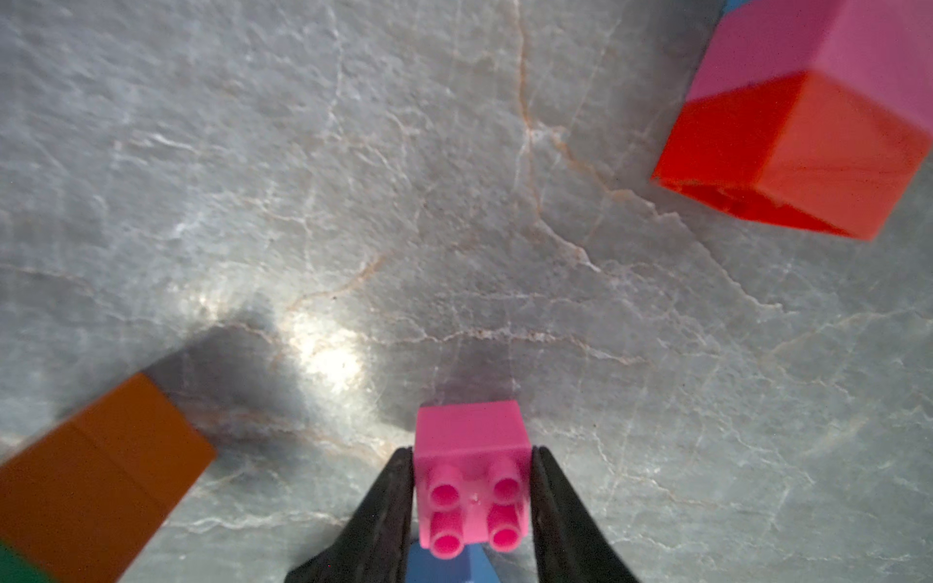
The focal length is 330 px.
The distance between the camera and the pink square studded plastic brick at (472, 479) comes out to 9 cm.
